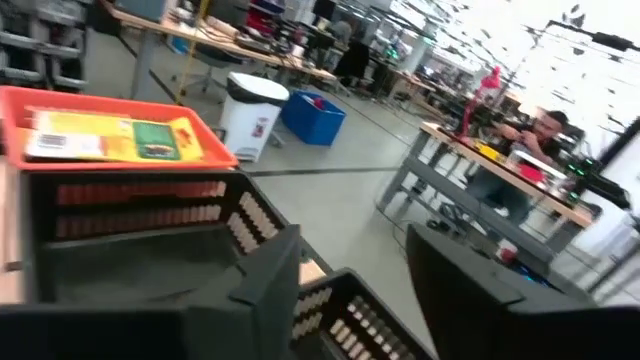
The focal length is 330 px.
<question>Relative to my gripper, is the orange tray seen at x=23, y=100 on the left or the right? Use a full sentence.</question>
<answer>Horizontally, the orange tray seen at x=23, y=100 is offset from the gripper to the left.</answer>
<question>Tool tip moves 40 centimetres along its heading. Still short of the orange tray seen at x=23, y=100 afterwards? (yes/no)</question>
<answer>no</answer>
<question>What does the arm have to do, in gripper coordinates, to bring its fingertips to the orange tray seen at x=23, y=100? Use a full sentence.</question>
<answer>Go 24.8 centimetres to the left, 2.7 centimetres up and 16.7 centimetres forward.</answer>
